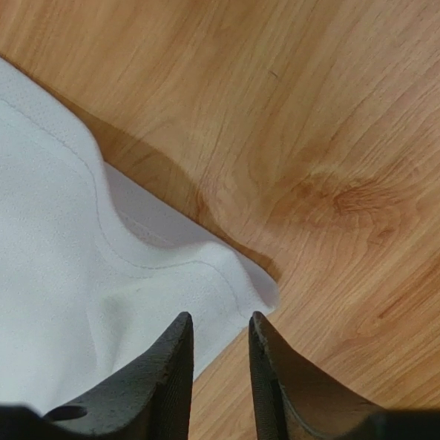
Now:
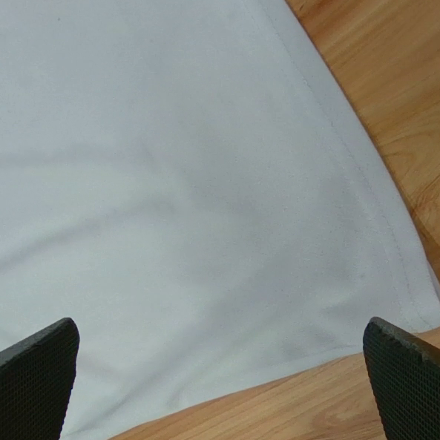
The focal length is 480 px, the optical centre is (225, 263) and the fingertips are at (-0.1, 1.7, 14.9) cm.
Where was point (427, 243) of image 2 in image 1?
[231, 245]
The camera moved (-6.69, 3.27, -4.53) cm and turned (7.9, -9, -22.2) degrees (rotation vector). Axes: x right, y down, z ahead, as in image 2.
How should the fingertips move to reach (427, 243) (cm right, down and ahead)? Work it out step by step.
Match in image 1: (231, 245)
Lens distortion: small
Corrected for the turn = (231, 245) rotated by (-7.9, 9, 22.2) degrees = (299, 328)
Parallax in x = 299 - 427 = -128 px
Pixels from centre = 299 - 225 = 74 px
Depth = (focal length × move right - pixels from centre × move ahead) / parallax = (480 × (-6.69) - 74 × (-4.53)) / (-128) = (-3211.2 - (-335.22)) / (-128) = -2875.98 / (-128) = 22.5 cm
Right of the camera = (x - centre x) × depth / focal length = (427 - 225) × 22.5 / 480 = 9.5 cm
Down from the camera = (y - centre y) × depth / focal length = (243 - 263) × 22.5 / 480 = -0.9 cm
Offset = (right, down, depth) - fingertips = (9.5, -0.9, 22.5) - (-0.1, 1.7, 14.9) = (9.6, -2.6, 7.6) cm
Would closing now pinch that exact spot? no
